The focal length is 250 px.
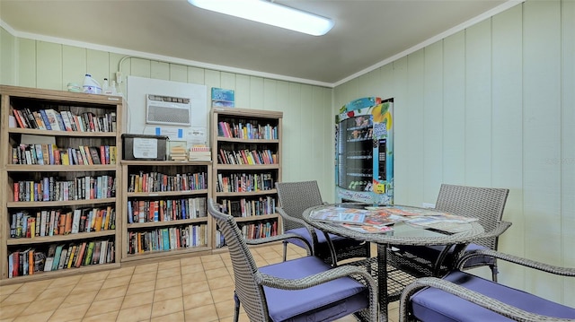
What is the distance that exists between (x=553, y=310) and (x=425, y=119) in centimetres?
216

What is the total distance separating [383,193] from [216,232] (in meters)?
2.28

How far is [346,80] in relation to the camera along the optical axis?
404 centimetres

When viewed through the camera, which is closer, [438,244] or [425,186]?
[438,244]

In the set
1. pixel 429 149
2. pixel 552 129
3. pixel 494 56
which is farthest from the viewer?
pixel 429 149

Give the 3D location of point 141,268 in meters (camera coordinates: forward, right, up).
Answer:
(2.73, -1.62, -1.19)

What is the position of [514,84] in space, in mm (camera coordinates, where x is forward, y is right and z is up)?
(2105, 1939, 653)

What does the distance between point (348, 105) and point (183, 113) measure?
2.46 metres

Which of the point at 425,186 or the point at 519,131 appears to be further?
the point at 425,186

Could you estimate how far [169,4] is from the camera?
2.12 m

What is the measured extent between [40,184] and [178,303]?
1942 mm

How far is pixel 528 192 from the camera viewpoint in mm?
2021

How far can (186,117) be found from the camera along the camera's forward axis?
3.29 metres

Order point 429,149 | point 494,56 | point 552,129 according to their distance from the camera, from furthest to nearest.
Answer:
point 429,149 > point 494,56 > point 552,129

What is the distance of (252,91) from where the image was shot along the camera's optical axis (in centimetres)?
375

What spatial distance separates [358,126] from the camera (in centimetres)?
370

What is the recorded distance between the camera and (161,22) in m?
2.42

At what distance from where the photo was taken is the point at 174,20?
2373mm

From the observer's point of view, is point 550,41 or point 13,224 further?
point 13,224

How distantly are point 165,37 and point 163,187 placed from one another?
1.74m

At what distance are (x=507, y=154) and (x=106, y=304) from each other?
3632 millimetres

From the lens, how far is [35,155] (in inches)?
99.0

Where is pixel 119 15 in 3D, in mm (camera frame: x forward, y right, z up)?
(2299, -1572, 1358)
